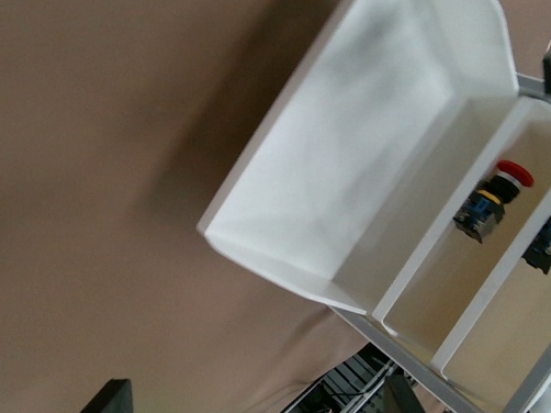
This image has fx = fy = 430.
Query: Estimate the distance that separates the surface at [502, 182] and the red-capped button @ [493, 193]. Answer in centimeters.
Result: Straight line: 1.5 cm.
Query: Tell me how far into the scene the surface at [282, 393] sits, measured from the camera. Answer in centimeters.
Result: 73.0 cm, roughly.
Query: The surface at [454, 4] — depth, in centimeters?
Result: About 30.8 cm from the camera.
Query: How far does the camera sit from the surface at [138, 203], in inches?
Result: 14.0 in.
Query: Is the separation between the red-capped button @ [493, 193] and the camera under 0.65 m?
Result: Yes
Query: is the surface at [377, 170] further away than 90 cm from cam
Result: No
